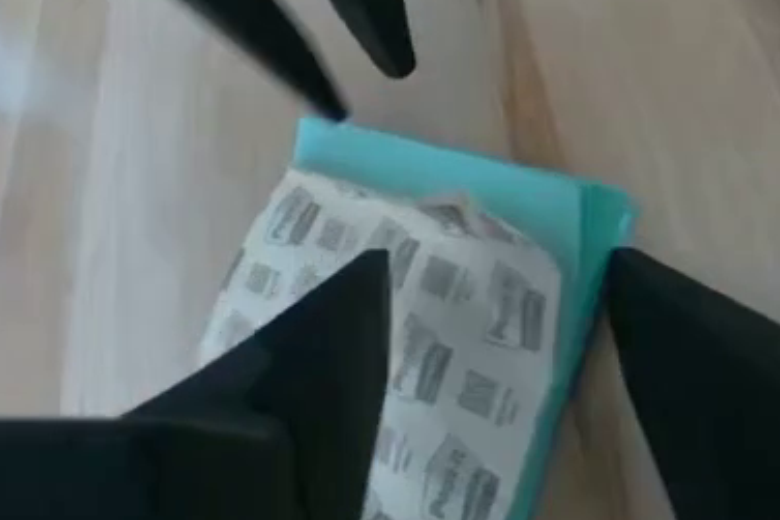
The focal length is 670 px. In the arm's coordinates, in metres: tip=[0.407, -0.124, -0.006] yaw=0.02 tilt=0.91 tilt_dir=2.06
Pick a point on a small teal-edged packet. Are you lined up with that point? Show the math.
Small teal-edged packet: pixel (418, 303)
Spot straight below the gripper: (504, 284)
Error right in the image ≈ -0.009 m
Error up in the image ≈ -0.004 m
Image right, in the arm's axes = (cos(yaw), sin(yaw)) = (cos(0.02), sin(0.02)) = (1.000, 0.020)
Image up, in the arm's axes = (-sin(yaw), cos(yaw)) = (-0.020, 1.000)
Move = error right * image right + error up * image up = -0.009 * (1.000, 0.020) + (-0.004) * (-0.020, 1.000) = (-0.009, -0.004) m
Goal = tip + move = (0.407, -0.124) + (-0.009, -0.004) = (0.398, -0.128) m
Length of the move = sqrt((-0.009)^2 + (-0.004)^2) = 0.010 m
Lined up (within 0.02 m)? 0.010 < 0.02, so yes
